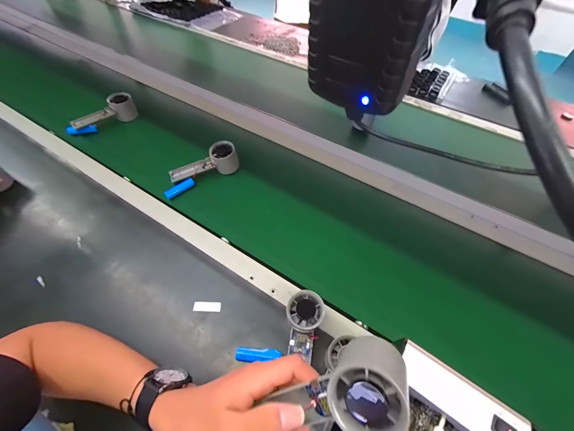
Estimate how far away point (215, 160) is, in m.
0.577
